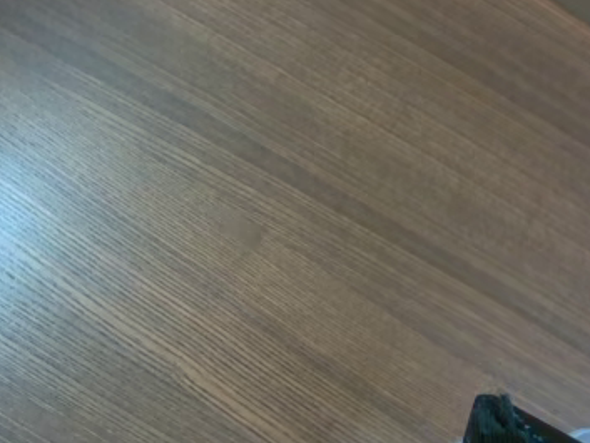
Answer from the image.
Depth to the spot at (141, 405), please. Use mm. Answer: About 271 mm from the camera.
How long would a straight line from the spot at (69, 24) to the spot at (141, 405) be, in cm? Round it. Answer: Estimated: 23 cm.
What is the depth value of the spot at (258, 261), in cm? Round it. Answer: Its depth is about 31 cm.
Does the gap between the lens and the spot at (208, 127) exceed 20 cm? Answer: Yes.
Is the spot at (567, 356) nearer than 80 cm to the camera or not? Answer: Yes.
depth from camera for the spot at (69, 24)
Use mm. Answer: Roughly 324 mm from the viewpoint.
